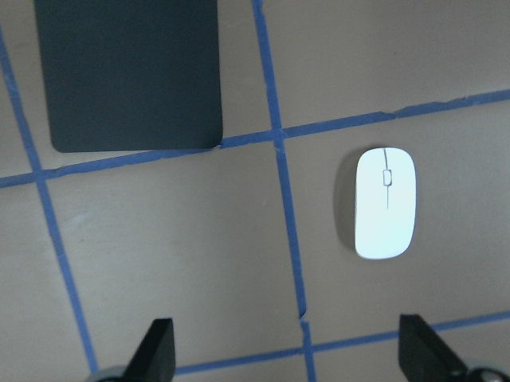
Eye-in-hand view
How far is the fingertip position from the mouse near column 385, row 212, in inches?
9.1 in
